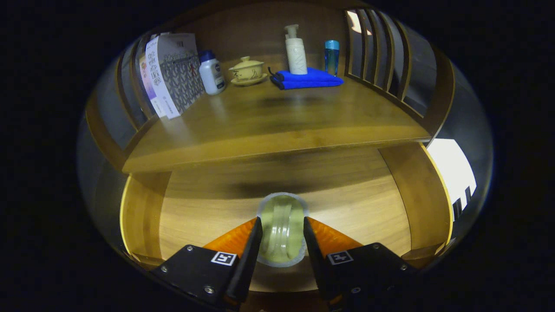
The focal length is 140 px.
Estimate how far the point at column 269, row 125 lies from the point at column 249, row 82 in the physical scene. Measure in centimetres. No need to be exact. Use a full sentence.
The 3D distance between the point at column 249, row 82 and the point at column 269, row 125 comes to 18 cm.
Range to the spot at pixel column 239, row 175 (centimetres)? No need to be exact. Use a full sentence.
From the viewpoint of this photo, the spot at pixel column 239, row 175 is 26 cm away.
Estimate the distance from the camera to the spot at pixel column 336, row 235. Measure in centimetres. No need to be exact. Use a full sentence.
The range from the camera to the spot at pixel column 336, row 235 is 9 cm.
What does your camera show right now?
A gripper with two orange-and-black fingers is at a pale green object in front of wooden shelving, with a box, bottles, a lidded pot and a blue cloth on the shelf above.
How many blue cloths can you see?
Just one.
Which is farther away in this picture, the point at column 249, row 82 or the point at column 269, row 125? Use a full sentence.
Of the point at column 249, row 82 and the point at column 269, row 125, the one farther from the camera is the point at column 249, row 82.
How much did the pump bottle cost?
I can't tell from the photo.
